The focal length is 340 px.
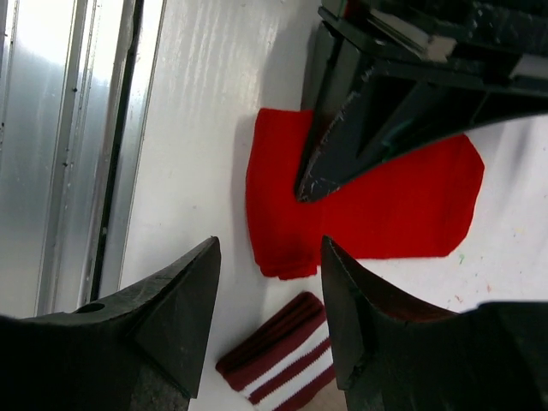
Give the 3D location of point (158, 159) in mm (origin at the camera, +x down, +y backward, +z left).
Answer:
(-22, -168, 61)

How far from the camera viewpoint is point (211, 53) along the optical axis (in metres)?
0.165

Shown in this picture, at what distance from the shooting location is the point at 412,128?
15.0 centimetres

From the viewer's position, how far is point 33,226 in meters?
0.156

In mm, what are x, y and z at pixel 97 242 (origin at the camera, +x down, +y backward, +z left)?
(19, -166, 91)

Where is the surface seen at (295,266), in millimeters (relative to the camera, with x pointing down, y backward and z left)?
(33, -179, -8)

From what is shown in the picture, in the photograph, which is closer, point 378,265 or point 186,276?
point 186,276

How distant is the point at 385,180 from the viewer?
197mm

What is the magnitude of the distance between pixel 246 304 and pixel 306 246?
1.99 inches

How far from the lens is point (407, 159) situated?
7.80 inches

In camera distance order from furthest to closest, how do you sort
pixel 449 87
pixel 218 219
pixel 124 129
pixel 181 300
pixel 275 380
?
pixel 275 380 → pixel 218 219 → pixel 124 129 → pixel 449 87 → pixel 181 300

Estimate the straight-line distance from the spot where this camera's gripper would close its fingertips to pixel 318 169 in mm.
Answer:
42

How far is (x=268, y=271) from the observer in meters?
0.178

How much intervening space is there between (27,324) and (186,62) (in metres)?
0.148

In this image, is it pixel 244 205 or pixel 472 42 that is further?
pixel 244 205

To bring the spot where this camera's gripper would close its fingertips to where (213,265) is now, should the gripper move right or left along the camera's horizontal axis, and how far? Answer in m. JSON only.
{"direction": "left", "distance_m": 0.022}

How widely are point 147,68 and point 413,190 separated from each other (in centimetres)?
16.1

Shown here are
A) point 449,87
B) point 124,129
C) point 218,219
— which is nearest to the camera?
point 449,87

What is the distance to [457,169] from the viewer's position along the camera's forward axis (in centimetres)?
21.0

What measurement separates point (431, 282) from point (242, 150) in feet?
0.517

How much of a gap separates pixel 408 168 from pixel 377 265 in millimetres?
64

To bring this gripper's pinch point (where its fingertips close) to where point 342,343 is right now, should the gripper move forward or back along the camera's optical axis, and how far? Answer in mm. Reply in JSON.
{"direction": "back", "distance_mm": 54}

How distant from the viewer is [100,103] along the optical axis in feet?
0.508

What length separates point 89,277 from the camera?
0.551 feet

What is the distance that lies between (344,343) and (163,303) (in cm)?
4.9

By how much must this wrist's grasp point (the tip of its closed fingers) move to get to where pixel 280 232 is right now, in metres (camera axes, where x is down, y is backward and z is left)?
(-0.004, -0.027, -0.005)
